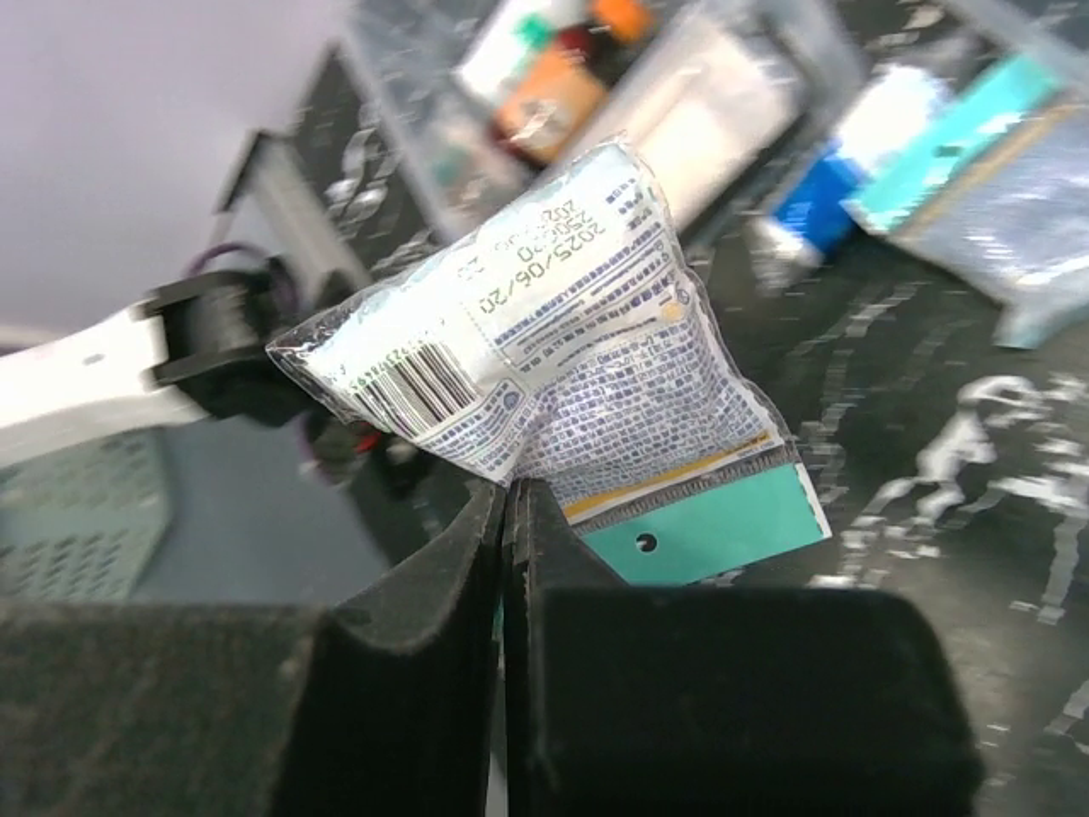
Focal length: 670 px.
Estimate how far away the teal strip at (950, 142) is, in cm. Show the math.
True span ≈ 2.0 cm
Opposite edges: (934, 124), (969, 163)
Span in the image = √((969 - 934)² + (163 - 124)²) = 52 px
Distance from the camera = focal length × true span / span in the image = 670 × 2.0 / 52 = 25.8 cm
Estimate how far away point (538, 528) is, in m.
0.108
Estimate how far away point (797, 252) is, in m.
0.277
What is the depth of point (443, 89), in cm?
37.9
